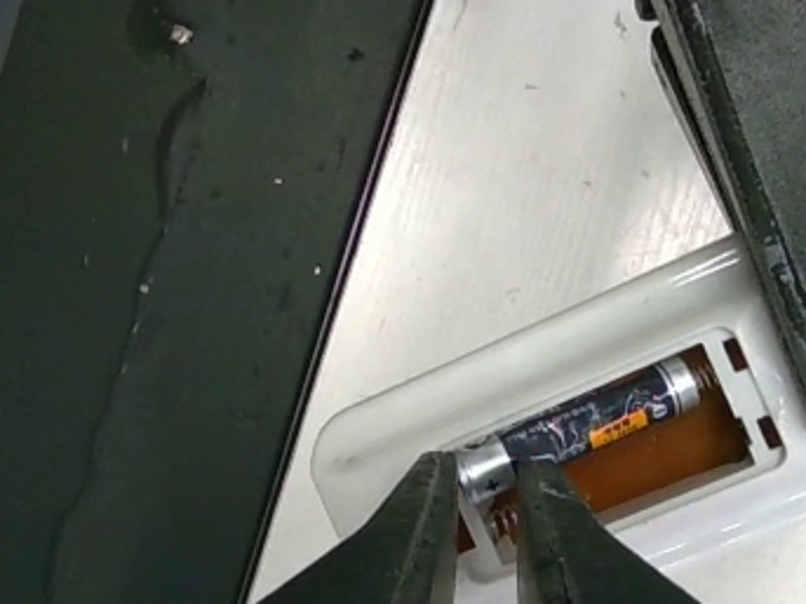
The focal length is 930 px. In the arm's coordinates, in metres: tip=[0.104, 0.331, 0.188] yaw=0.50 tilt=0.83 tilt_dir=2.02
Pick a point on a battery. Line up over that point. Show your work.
Battery: pixel (609, 414)
Going straight down, the gripper lands at: (483, 479)
Gap right in the picture ≈ 0.020 m
Gap up in the picture ≈ 0.011 m
Picture right, in the arm's axes = (cos(yaw), sin(yaw)) = (cos(0.50), sin(0.50)) = (0.878, 0.479)
Picture up, in the arm's axes = (-sin(yaw), cos(yaw)) = (-0.479, 0.878)
Move = gap right × picture right + gap up × picture up = 0.020 × (0.878, 0.479) + 0.011 × (-0.479, 0.878) = (0.012, 0.019) m
New position = tip + move = (0.104, 0.331) + (0.012, 0.019) = (0.116, 0.350) m
Length of the move = √(0.012² + 0.019²) = 0.022 m
Lined up already (within 0.02 m)? 0.022 ≥ 0.02, so no
